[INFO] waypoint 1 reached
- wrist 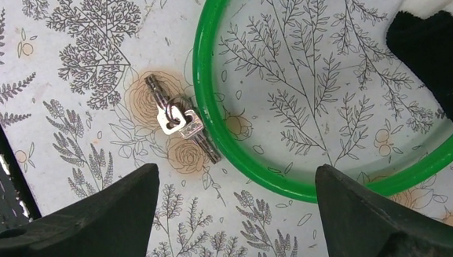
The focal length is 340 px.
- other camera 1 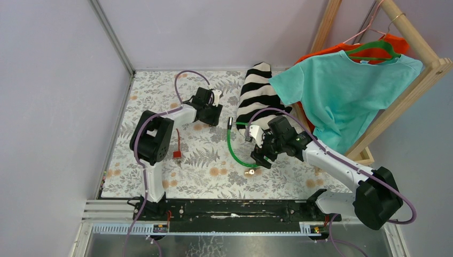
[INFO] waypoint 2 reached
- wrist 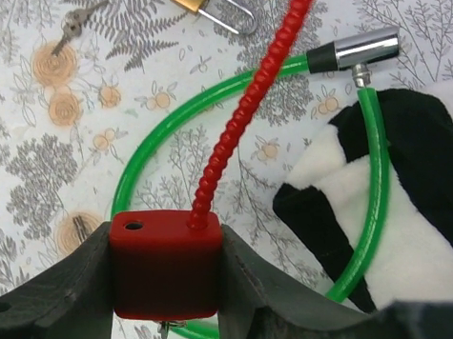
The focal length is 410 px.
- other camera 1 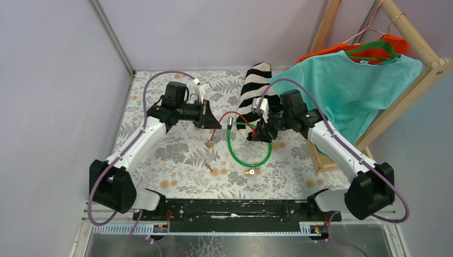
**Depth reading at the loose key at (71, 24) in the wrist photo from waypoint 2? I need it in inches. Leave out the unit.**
13.2

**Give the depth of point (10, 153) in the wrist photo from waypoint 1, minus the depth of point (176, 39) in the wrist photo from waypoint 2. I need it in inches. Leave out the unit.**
-3.9

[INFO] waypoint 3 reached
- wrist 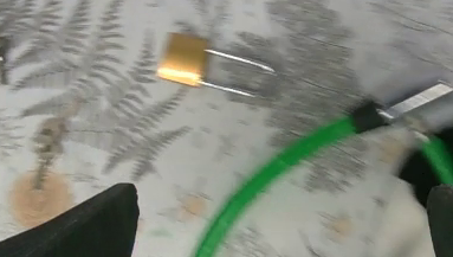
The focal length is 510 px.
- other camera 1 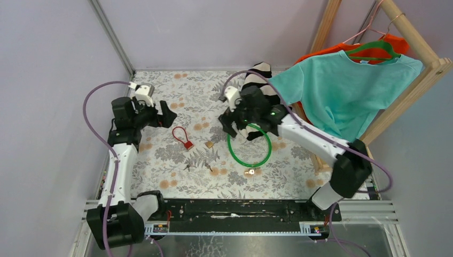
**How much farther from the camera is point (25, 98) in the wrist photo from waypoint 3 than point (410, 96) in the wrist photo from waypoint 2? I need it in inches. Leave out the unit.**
1.8

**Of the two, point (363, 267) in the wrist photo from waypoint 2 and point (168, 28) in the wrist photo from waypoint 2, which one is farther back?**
point (168, 28) in the wrist photo from waypoint 2

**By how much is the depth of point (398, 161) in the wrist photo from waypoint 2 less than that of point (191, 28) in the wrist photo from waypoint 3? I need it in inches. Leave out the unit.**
1.8

